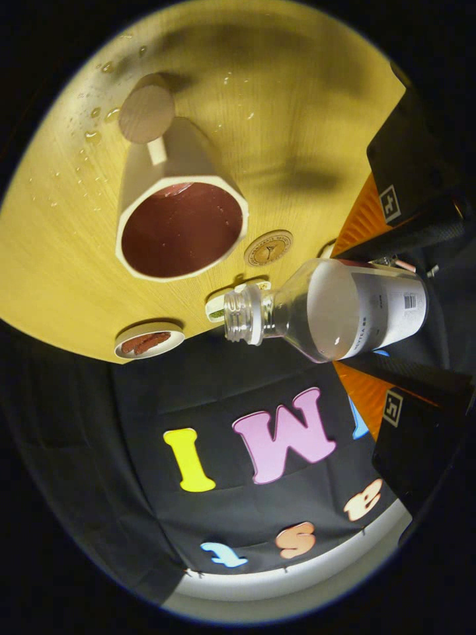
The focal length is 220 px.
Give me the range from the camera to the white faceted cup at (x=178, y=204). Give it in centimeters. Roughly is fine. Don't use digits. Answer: Sixteen centimetres
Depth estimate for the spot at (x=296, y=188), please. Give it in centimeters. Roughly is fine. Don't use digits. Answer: Twenty-three centimetres
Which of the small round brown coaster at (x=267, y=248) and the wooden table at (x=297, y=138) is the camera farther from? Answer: The small round brown coaster
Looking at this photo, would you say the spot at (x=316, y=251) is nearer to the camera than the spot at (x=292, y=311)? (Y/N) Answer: N
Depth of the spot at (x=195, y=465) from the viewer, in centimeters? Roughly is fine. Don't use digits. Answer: Seventy centimetres
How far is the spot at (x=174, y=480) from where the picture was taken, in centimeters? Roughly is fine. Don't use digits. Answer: Seventy centimetres
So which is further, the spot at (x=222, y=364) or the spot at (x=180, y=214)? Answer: The spot at (x=222, y=364)
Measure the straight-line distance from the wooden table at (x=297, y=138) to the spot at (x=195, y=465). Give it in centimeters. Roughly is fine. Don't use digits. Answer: Ninety-eight centimetres
